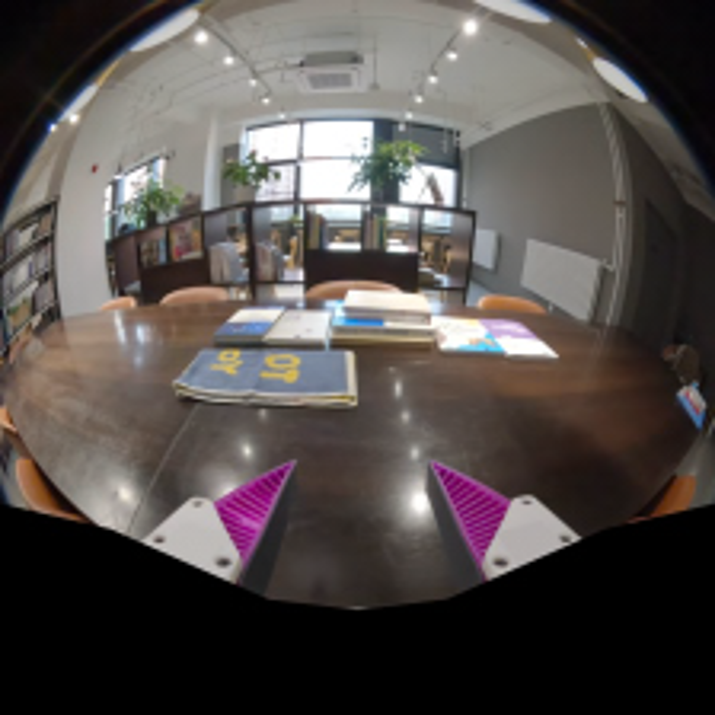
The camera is 31.0 cm above the work surface.
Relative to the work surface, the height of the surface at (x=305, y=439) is 0.0 cm.
